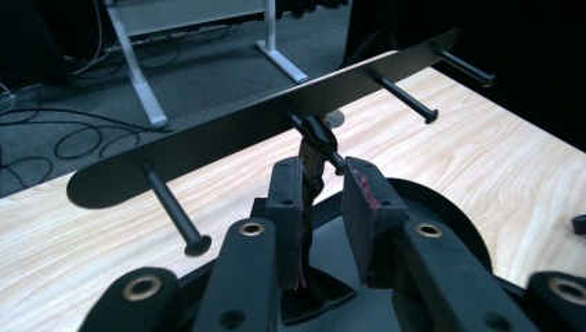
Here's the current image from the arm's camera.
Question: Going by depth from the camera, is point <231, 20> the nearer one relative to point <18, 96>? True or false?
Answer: false

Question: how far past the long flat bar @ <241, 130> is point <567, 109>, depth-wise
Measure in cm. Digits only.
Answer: 49.1

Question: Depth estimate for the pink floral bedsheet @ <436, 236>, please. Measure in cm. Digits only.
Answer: not visible

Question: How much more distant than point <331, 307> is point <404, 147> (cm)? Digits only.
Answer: 22.3

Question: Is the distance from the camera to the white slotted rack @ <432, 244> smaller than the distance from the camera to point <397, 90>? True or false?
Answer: not in the image

